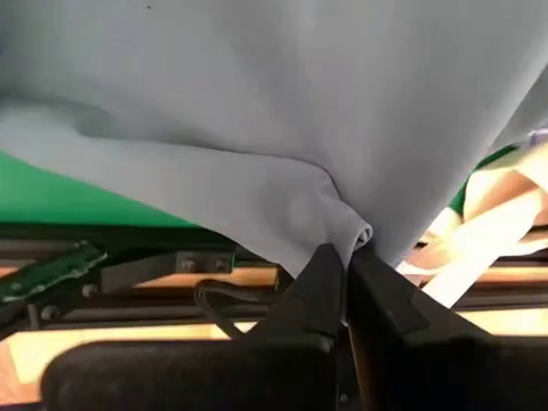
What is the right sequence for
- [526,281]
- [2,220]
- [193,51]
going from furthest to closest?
[526,281]
[2,220]
[193,51]

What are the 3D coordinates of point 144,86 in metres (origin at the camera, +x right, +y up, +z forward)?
(-0.056, 0.052, 0.166)

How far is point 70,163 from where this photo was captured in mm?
173

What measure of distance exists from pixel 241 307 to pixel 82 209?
116 millimetres

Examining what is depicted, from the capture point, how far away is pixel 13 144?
0.551 feet

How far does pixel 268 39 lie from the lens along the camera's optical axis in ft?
0.51

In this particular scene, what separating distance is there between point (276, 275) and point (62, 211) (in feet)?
0.44

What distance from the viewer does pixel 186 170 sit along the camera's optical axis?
0.573 feet

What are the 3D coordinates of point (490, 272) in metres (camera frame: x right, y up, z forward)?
(0.186, -0.058, 0.303)

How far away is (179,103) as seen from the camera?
16.9cm

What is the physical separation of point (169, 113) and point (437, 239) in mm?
198

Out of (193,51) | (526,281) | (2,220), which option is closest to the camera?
(193,51)

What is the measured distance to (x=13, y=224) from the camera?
0.691 feet

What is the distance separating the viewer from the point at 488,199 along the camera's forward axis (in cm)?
24.9

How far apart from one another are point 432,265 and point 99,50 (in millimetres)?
231

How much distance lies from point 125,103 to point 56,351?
195 millimetres

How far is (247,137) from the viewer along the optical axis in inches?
6.81

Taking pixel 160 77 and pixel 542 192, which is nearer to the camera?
pixel 160 77

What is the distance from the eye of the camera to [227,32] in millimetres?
157

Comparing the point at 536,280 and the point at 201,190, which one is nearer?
the point at 201,190

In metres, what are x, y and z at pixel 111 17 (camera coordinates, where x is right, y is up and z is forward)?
(-0.065, 0.075, 0.152)

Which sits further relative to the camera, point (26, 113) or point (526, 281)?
point (526, 281)

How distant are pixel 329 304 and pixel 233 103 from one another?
0.12 metres
